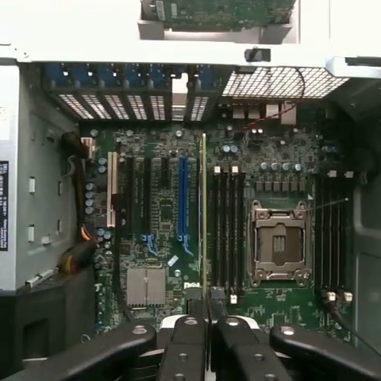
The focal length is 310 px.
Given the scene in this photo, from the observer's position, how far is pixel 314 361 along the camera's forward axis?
0.300ft

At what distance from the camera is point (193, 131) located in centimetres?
37.6

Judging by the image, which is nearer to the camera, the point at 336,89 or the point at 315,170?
the point at 336,89

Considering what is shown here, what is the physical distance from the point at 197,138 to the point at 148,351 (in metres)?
0.303

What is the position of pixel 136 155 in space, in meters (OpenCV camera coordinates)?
(-0.064, -0.041, 0.371)

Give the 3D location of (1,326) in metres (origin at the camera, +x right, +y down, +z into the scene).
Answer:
(-0.134, 0.097, 0.216)

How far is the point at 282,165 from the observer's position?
0.372m

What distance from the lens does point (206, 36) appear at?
1.283ft

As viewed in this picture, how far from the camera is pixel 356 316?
14.63 inches

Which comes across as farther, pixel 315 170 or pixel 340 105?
pixel 315 170

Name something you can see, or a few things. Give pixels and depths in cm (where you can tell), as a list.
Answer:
- empty processor socket (279,242): 37.3 cm
- ram (203,215)

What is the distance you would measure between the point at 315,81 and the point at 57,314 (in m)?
0.306

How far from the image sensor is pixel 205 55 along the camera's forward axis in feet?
0.743

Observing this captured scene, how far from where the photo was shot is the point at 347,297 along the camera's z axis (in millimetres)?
360

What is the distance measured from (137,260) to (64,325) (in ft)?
0.421

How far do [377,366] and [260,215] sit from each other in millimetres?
291

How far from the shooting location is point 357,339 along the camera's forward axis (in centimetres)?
36.8

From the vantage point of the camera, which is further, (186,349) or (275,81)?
(275,81)
